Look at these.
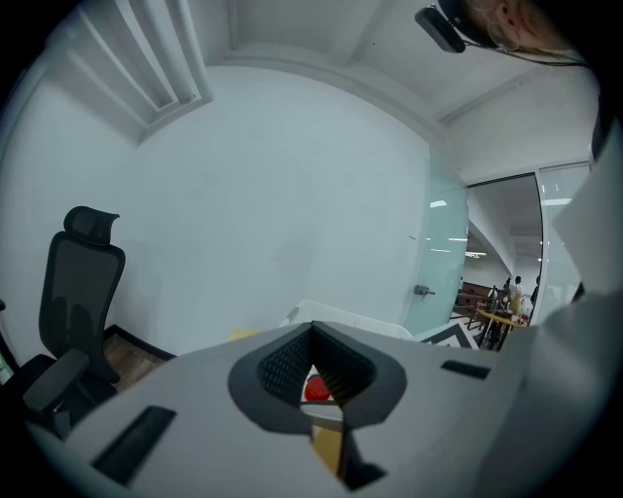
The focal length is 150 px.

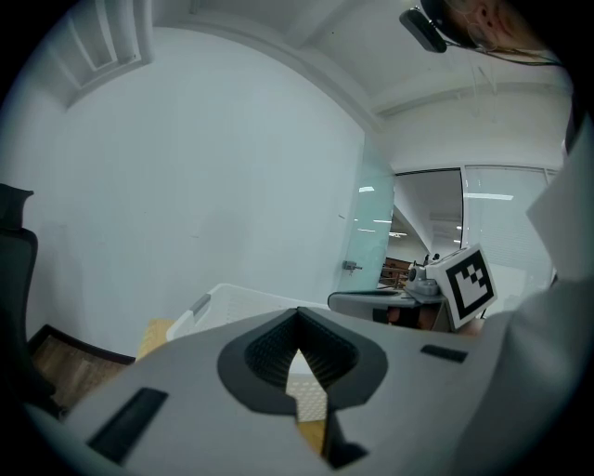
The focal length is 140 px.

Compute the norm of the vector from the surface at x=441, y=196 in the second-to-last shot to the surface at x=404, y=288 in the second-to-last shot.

110.0 centimeters

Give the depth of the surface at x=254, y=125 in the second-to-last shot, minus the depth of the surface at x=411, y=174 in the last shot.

-91.8 centimeters

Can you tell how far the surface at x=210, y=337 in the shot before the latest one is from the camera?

80.0 centimeters

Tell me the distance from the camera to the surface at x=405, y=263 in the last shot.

382.4 centimeters

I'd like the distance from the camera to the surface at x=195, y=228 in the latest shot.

67.4 centimeters

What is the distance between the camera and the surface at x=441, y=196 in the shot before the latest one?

124.4 centimeters

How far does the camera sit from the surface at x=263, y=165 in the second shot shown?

84.1 centimeters

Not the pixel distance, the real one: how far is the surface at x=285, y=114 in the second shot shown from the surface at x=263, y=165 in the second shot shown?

48.8 centimeters

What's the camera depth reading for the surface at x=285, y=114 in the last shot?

85.9 centimeters

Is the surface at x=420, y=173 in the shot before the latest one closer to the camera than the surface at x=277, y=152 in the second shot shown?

No

